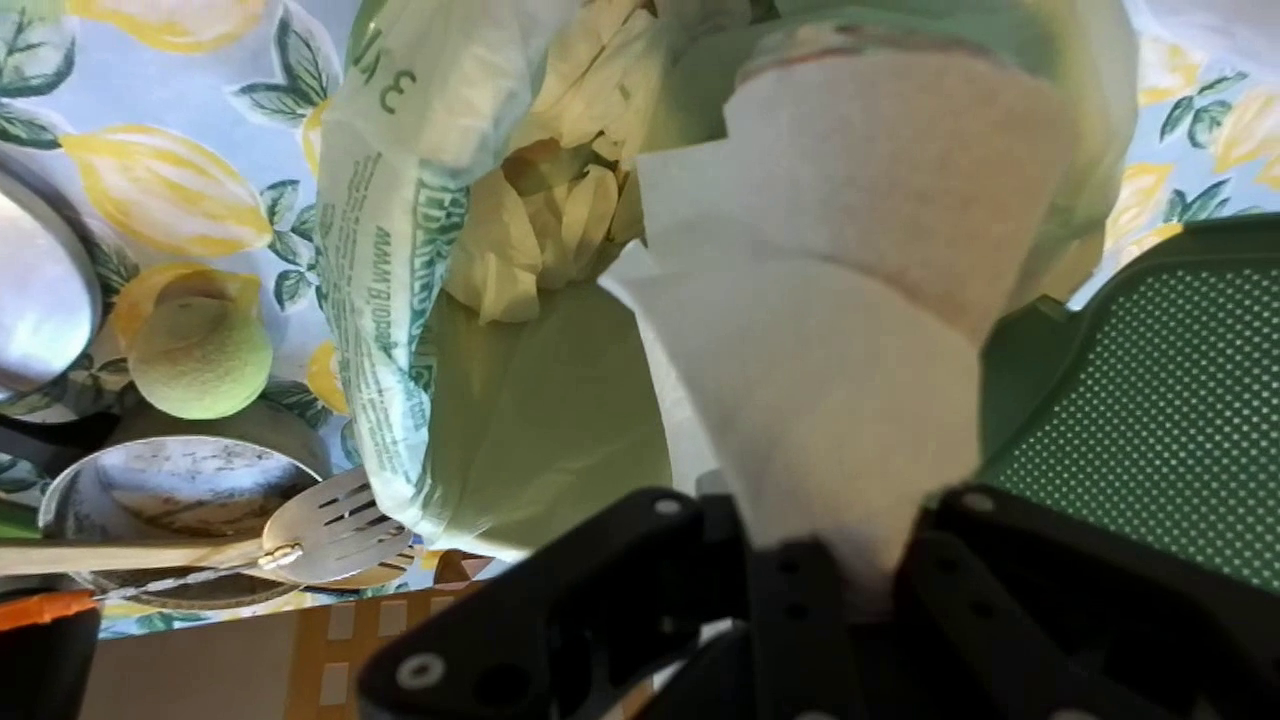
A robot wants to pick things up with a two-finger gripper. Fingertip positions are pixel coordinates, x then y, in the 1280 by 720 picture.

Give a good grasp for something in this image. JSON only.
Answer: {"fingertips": [[112, 325], [290, 371]]}

